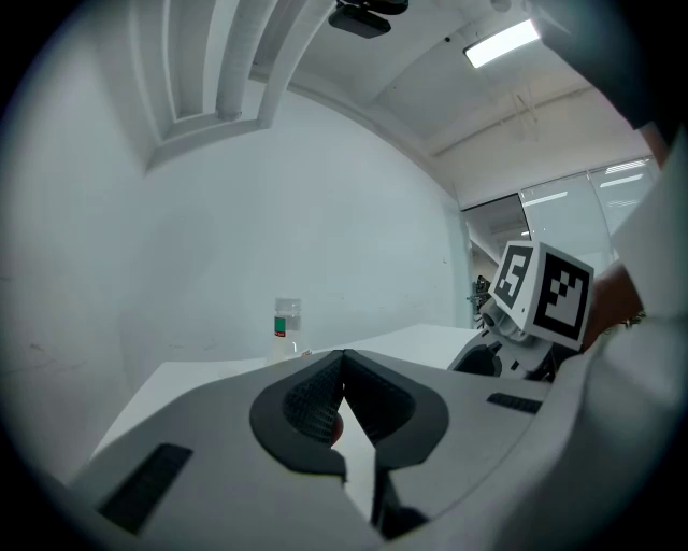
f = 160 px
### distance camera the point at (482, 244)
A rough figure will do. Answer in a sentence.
The range from the camera to the point at (482, 244) is 3.0 m.

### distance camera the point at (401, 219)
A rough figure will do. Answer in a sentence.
The range from the camera to the point at (401, 219) is 1.2 m.

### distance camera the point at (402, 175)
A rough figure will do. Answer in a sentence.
The range from the camera to the point at (402, 175) is 1.3 m.

